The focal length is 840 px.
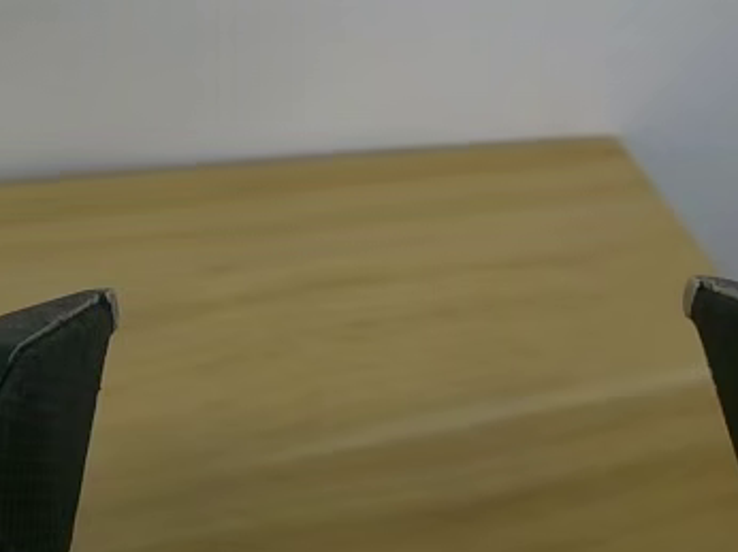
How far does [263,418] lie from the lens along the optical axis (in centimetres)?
20.5

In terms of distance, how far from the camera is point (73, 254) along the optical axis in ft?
0.732

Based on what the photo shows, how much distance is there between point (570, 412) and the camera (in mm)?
228

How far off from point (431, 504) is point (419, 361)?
1.59 inches

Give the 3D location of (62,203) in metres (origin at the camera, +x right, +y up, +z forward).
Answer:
(-0.087, 0.020, 0.233)

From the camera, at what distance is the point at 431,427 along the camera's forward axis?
0.216 meters

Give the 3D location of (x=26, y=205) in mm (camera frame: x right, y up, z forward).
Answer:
(-96, 20, 230)

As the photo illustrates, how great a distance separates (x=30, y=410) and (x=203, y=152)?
0.196 meters

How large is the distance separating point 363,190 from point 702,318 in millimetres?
171

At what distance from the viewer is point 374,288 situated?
0.240m

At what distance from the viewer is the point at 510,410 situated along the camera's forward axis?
0.735 feet

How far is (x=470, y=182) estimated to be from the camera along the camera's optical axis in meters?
0.280

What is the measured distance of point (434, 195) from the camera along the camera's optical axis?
10.69 inches

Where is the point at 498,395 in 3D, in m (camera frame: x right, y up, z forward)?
(0.034, -0.032, 0.227)

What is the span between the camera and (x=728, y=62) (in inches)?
11.89

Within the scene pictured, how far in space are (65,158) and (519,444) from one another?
6.08 inches

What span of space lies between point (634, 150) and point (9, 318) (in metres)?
0.277

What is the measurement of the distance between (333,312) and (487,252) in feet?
0.188
